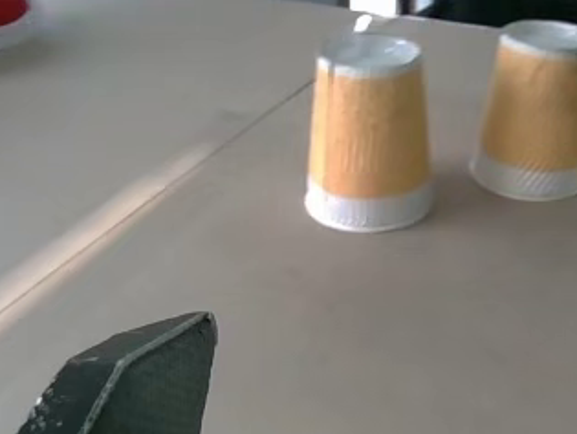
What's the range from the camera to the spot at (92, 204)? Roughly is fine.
roughly 44 cm
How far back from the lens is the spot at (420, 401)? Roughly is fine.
roughly 28 cm
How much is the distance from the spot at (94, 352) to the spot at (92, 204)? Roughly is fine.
roughly 37 cm
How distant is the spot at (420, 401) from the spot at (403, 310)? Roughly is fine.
roughly 6 cm
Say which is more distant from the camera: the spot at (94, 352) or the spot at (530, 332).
the spot at (530, 332)
